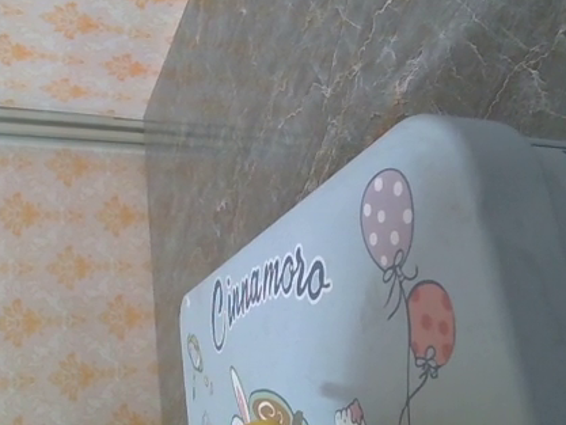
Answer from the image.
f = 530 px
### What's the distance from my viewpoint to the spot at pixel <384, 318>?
Estimated at 96 millimeters.

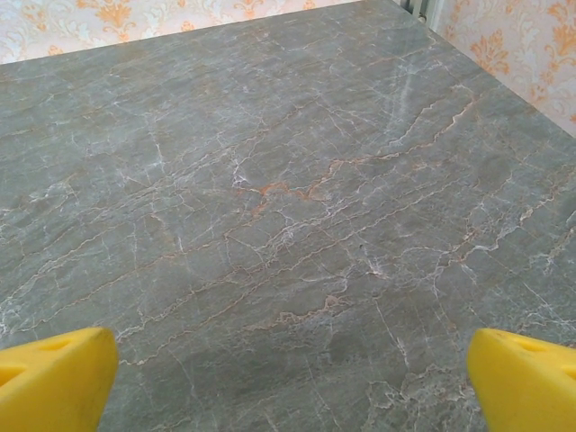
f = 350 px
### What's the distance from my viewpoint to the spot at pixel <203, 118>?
Estimated at 272 millimeters.

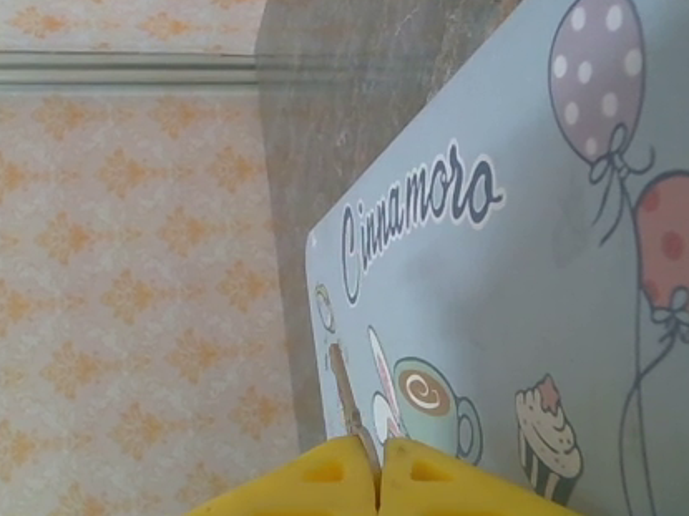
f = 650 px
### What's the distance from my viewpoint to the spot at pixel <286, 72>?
Estimated at 580 millimeters.

